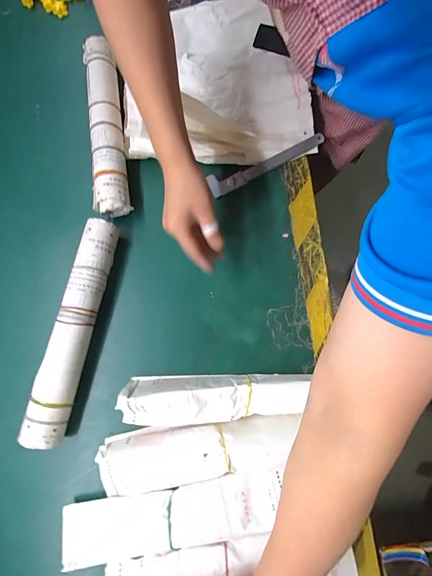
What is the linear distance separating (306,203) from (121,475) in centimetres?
46.5

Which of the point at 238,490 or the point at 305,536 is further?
the point at 238,490

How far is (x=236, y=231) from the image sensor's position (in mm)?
467

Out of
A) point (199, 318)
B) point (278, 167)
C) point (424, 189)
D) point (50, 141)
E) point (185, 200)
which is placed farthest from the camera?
point (50, 141)

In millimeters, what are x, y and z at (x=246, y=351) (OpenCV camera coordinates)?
(44, 92, 429)

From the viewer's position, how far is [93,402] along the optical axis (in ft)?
1.353

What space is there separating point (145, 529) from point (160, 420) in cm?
12.6

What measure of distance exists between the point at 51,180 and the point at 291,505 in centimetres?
68.3

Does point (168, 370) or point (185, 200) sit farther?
point (168, 370)

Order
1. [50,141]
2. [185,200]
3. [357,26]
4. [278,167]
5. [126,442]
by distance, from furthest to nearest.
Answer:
[50,141]
[278,167]
[126,442]
[185,200]
[357,26]

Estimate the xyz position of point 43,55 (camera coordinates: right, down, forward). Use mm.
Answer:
(-338, -455, 580)

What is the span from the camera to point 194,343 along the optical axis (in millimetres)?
432

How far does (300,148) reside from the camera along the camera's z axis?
485 millimetres

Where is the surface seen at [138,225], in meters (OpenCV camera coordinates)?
(-0.124, -0.099, 0.474)

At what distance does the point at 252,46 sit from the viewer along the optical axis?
0.514 m

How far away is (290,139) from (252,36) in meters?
0.207

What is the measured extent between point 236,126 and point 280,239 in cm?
20.2

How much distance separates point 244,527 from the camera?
34.3cm

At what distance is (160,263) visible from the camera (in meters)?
0.464

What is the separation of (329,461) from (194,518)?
23.0cm

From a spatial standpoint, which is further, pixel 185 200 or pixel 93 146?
pixel 93 146

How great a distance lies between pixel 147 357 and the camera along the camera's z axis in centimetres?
42.7

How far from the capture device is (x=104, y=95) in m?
0.478
